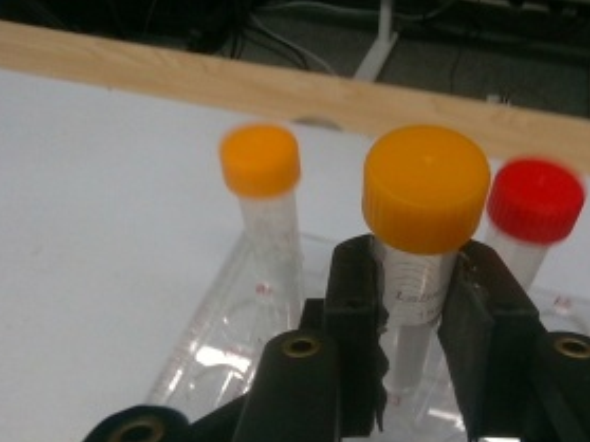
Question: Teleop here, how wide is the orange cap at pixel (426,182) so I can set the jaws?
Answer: My estimate is 1.6 cm.

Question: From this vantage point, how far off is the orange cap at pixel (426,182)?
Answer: The depth is 6.0 cm.

